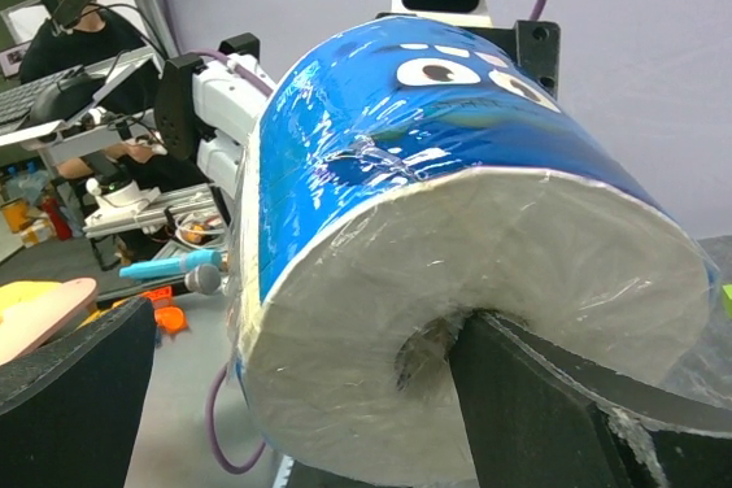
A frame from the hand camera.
Question: what sideways move puts the gripper in line with the roll? (in centimetres) Count right as positive.
Answer: 2.7

